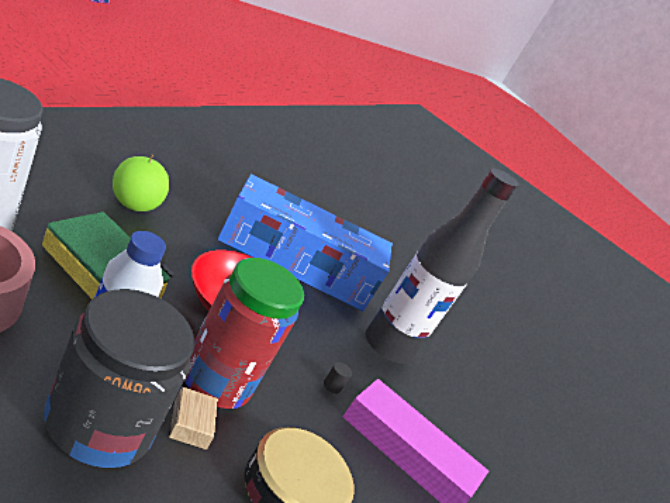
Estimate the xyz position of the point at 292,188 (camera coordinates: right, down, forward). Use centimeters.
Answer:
(-6.2, -9.1, 107.0)

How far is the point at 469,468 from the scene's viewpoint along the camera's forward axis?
27.93 inches

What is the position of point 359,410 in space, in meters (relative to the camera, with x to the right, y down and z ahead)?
(0.022, 0.149, 0.712)

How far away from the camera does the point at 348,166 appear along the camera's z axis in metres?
1.23

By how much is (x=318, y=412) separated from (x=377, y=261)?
0.721ft

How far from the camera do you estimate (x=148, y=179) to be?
0.80 m

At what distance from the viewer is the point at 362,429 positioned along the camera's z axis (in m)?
0.72

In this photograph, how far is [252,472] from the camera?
58.6cm

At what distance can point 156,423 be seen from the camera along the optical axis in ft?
1.76

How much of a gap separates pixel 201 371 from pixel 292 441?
9.6cm

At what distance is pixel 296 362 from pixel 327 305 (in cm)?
12.7

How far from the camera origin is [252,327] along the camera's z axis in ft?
1.96

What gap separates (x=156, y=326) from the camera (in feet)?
1.73

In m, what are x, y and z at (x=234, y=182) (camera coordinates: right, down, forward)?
(-0.137, -0.094, 1.003)

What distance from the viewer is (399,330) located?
2.686 feet
